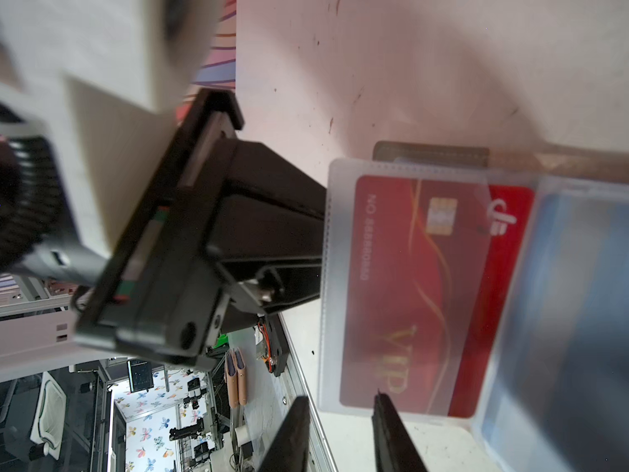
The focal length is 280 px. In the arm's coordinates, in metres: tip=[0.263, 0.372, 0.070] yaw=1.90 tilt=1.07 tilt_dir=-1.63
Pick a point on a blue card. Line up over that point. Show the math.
Blue card: at (627, 324)
Going straight down, the gripper lands at: (382, 394)
Error right in the picture: about 0.053 m
Error up in the picture: about 0.036 m
Picture right, in the arm's axes = (cos(yaw), sin(yaw)) = (cos(1.90), sin(1.90)) = (-0.323, 0.946)
Picture up, in the arm's axes = (-sin(yaw), cos(yaw)) = (-0.946, -0.323)
Move = error right * picture right + error up * picture up = 0.053 * (-0.323, 0.946) + 0.036 * (-0.946, -0.323) = (-0.051, 0.039) m
Target = tip + move = (0.263, 0.372) + (-0.051, 0.039) = (0.212, 0.411) m
Length of the move = sqrt((-0.051)^2 + 0.039^2) = 0.064 m
Already lined up (within 0.02 m)? 0.064 >= 0.02, so no
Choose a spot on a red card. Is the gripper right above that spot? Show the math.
Red card: at (407, 282)
Going straight down, the gripper lands at: (382, 394)
Error right in the picture: about 0.006 m
Error up in the picture: about 0.040 m
Picture right, in the arm's axes = (cos(yaw), sin(yaw)) = (cos(1.90), sin(1.90)) = (-0.323, 0.946)
Picture up, in the arm's axes = (-sin(yaw), cos(yaw)) = (-0.946, -0.323)
Move = error right * picture right + error up * picture up = 0.006 * (-0.323, 0.946) + 0.040 * (-0.946, -0.323) = (-0.040, -0.007) m
Target = tip + move = (0.263, 0.372) + (-0.040, -0.007) = (0.223, 0.365) m
Length of the move = sqrt((-0.040)^2 + (-0.007)^2) = 0.041 m
Lined up (within 0.02 m)? 0.041 >= 0.02, so no
